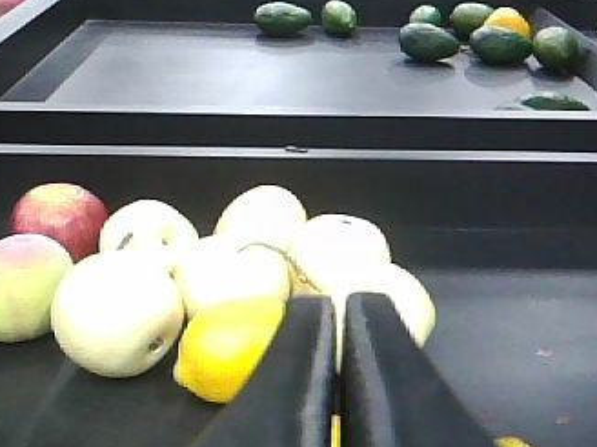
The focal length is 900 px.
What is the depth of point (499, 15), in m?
1.429
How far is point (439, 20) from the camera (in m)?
1.517
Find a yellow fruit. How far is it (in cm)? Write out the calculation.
Pixel: (224, 340)
Opposite edges: (196, 392), (248, 299)
Apparent size = √((248 − 196)² + (392 − 299)²) = 107 px
Actual size ≈ 6.6 cm
Depth = focal length × actual size ÷ apparent size = 900 × 6.6 ÷ 107 = 55.5 cm
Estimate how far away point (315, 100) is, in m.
1.184
